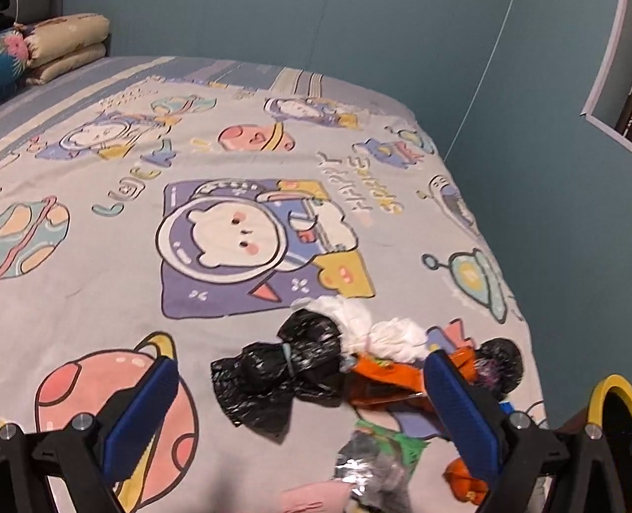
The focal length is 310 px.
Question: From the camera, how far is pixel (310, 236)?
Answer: Pixel (310, 236) sits about 41.2 cm away.

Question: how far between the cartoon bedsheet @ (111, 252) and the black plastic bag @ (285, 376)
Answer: Looks like 25.3 cm.

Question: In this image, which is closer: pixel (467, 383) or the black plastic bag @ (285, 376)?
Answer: Pixel (467, 383) sits closer.

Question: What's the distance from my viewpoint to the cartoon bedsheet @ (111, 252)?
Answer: Maybe 30.8 cm.

